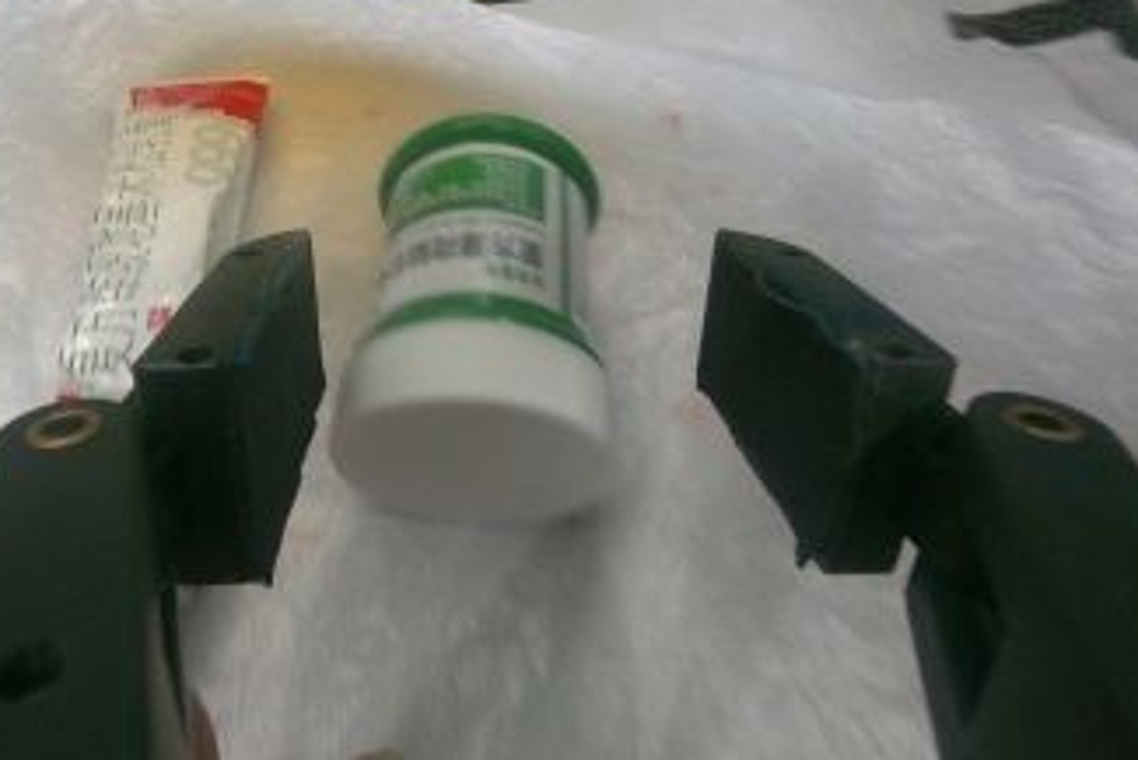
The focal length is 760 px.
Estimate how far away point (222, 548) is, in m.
0.08
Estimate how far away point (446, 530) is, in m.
0.12
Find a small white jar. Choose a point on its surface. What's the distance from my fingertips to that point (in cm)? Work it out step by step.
Where the fingertips would meet: at (507, 307), depth ≈ 10.8 cm
Small white jar: at (481, 341), depth ≈ 9.7 cm
Ahead = object depth - fingertip depth = 9.7 - 10.8 = -1.1 cm
Right of the fingertips ≈ -0.4 cm
Down from the fingertips ≈ 0.5 cm
Distance = √(ahead² + right² + down²) = √((-1.1)² + (-0.4)² + 0.5²) = 1.3 cm
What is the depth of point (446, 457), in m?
0.10
